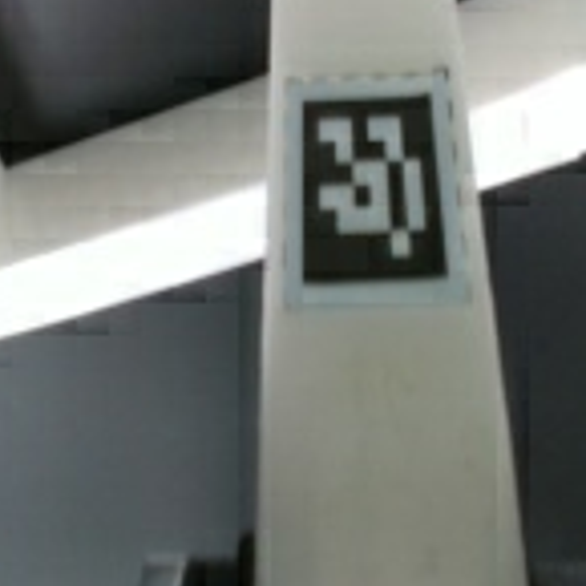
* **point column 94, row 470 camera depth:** 35.3cm
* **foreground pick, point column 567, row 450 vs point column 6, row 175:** point column 6, row 175
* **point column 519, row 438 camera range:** 32.3cm
